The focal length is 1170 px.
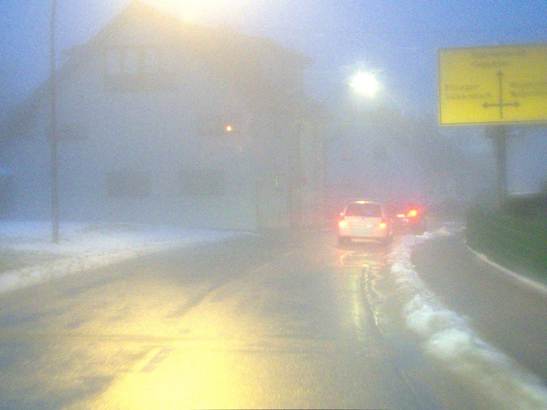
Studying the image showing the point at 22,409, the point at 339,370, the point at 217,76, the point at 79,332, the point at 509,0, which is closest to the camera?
the point at 22,409

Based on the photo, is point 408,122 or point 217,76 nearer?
point 408,122

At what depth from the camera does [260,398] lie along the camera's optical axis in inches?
338

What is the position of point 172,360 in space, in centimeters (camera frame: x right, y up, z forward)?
(-90, -138, 1045)

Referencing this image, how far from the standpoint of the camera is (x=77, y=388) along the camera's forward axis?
884 cm

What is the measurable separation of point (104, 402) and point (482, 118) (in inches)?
709

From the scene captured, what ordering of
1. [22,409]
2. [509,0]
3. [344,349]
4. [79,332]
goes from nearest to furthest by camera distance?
1. [22,409]
2. [344,349]
3. [79,332]
4. [509,0]

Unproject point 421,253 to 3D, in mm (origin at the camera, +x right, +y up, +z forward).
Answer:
(3200, -1036, 25370)

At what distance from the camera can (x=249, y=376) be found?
380 inches

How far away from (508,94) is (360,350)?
47.8ft

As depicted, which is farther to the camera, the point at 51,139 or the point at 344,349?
the point at 51,139

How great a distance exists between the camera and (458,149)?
25.3 metres

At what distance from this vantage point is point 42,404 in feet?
27.6

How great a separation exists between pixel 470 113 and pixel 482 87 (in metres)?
0.62

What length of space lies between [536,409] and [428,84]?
18.1 m

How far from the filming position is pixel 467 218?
25224 mm

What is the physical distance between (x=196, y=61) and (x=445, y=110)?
27181mm

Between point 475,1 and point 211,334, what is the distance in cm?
1459

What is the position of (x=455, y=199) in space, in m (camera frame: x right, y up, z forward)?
(3.93, 0.12, 25.29)

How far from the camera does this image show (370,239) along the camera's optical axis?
36225mm

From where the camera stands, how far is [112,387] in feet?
29.3

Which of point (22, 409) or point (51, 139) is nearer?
point (22, 409)

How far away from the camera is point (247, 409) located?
8082mm
